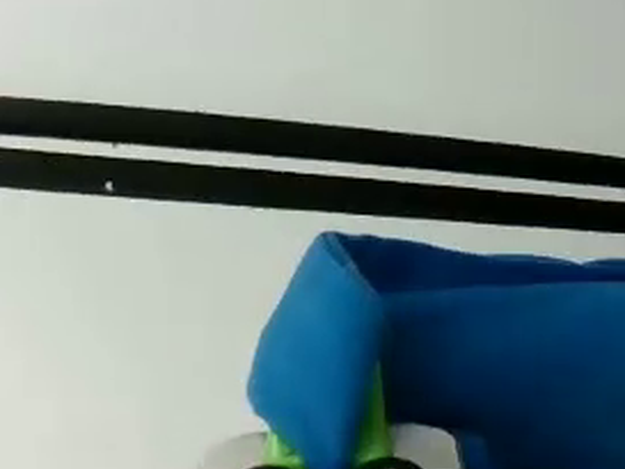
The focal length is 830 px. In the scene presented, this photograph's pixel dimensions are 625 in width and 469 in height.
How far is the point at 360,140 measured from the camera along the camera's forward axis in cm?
54.2

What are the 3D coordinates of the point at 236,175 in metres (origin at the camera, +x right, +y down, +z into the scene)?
(-0.046, -0.036, 0.503)

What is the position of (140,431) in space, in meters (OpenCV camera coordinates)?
(-0.142, 0.162, 0.663)

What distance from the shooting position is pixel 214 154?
0.516 m

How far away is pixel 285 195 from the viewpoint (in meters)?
0.509

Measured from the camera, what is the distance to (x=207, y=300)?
27.86 inches

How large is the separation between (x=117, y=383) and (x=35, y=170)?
25.7 cm

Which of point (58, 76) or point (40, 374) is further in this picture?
point (58, 76)

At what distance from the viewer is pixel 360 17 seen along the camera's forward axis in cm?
92.5

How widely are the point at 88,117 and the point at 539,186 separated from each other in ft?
1.036

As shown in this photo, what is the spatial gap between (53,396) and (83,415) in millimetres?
29

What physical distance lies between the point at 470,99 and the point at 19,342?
1.767 ft

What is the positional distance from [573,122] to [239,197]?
558 mm

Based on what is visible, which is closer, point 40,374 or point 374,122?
point 40,374

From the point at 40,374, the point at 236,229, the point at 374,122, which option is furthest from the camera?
the point at 374,122

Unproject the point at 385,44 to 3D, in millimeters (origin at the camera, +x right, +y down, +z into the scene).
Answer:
(81, -213, 913)

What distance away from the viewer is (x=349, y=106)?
0.853 m

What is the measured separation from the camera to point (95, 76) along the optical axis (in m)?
0.741

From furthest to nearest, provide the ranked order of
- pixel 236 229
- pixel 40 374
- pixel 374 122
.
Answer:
1. pixel 374 122
2. pixel 236 229
3. pixel 40 374

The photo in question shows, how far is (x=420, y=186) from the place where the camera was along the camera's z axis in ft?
1.790

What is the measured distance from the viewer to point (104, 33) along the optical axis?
0.767 meters

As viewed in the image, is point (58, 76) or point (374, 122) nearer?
point (58, 76)

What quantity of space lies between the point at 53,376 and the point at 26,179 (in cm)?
24.8
